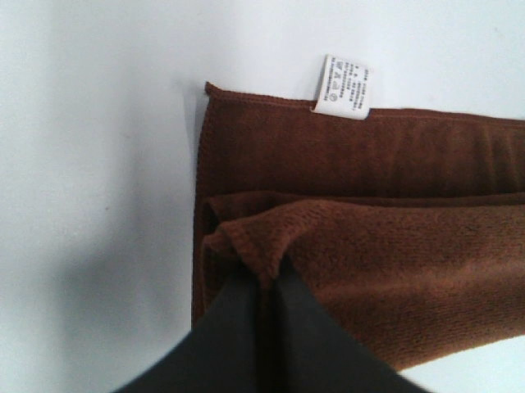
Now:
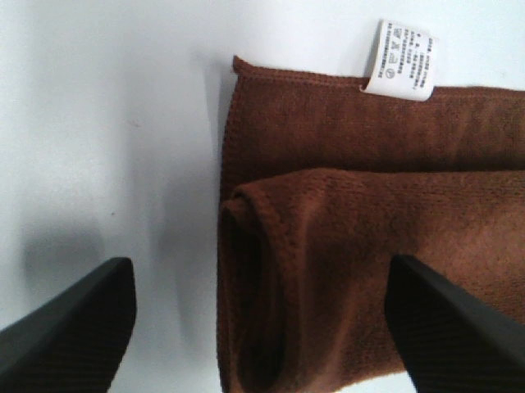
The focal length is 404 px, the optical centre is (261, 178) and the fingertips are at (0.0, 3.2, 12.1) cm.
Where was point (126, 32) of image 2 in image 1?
[121, 62]
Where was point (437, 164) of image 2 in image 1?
[377, 172]
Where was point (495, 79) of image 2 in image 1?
[425, 102]
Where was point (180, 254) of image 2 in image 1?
[161, 243]
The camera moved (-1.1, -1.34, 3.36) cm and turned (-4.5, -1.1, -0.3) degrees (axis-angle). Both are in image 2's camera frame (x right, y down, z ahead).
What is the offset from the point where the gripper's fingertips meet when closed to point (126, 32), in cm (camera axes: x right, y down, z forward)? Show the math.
Match in image 1: (121, 62)
Lens distortion: small
Corrected for the turn = (121, 62) rotated by (4.5, 1.1, 0.3) degrees = (127, 27)
Disparity in y = 27 - 32 = -5 px, too small to triangulate
Depth by eye ≈ 13.5 cm
Right of the camera = (x - centre x) * depth / focal length = (126 - 261) * 13.5 / 404 = -4.5 cm
Down from the camera = (y - centre y) * depth / focal length = (32 - 178) * 13.5 / 404 = -4.9 cm
From the fingertips = (right, down, depth) - fingertips = (-4.5, -4.9, 13.5) - (0.0, 3.2, 12.1) = (-4.5, -8.1, 1.4) cm
If I closed now, would that point be between the fingertips? no
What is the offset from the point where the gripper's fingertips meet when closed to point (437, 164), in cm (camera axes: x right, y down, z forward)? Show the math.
Match in image 1: (377, 172)
Lens distortion: small
Corrected for the turn = (377, 172) rotated by (4.5, 1.1, 0.3) degrees = (386, 141)
Disparity in x = 386 - 437 = -51 px
Pixels from centre = 386 - 261 = 125 px
Depth = (focal length * move right - pixels from centre * move ahead) / disparity = (404 * (-1.1) - 125 * 3.36) / (-51) = (-444.4 - 420) / (-51) = -864.4 / (-51) = 16.9 cm
Right of the camera = (x - centre x) * depth / focal length = (437 - 261) * 16.9 / 404 = 7.4 cm
Down from the camera = (y - centre y) * depth / focal length = (164 - 178) * 16.9 / 404 = -0.6 cm
From the fingertips = (right, down, depth) - fingertips = (7.4, -0.6, 16.9) - (0.0, 3.2, 12.1) = (7.4, -3.8, 4.8) cm
If I closed now, would that point be between the fingertips? no
